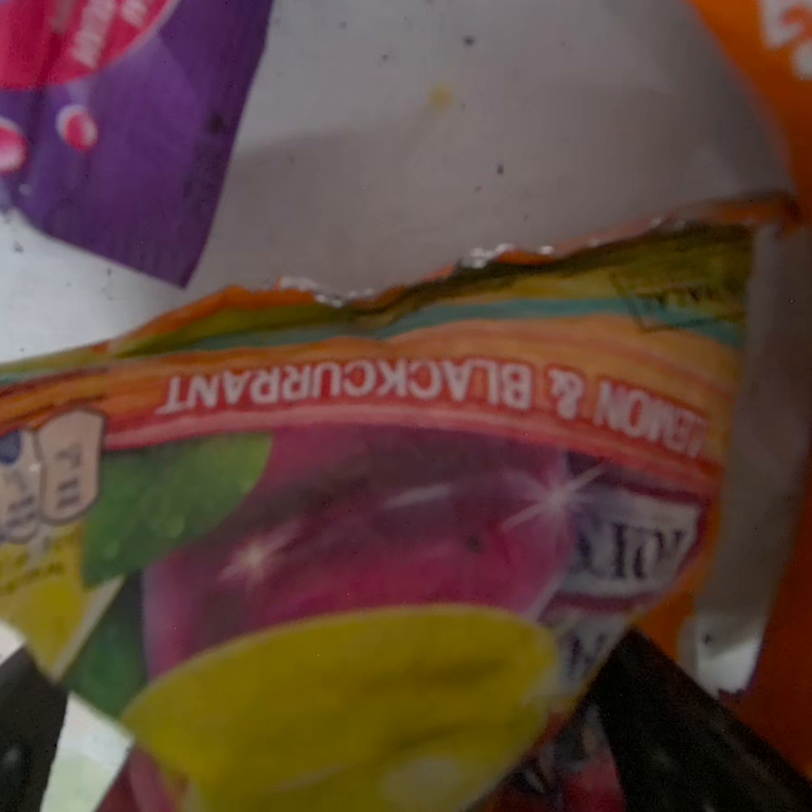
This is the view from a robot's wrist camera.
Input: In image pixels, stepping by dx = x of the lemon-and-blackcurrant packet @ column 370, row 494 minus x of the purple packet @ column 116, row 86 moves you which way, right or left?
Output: right
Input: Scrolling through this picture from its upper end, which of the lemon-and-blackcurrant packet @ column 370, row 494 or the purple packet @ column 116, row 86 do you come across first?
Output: the purple packet
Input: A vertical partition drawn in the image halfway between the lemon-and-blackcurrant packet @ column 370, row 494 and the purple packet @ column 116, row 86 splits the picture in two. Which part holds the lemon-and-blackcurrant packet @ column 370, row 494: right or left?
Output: right
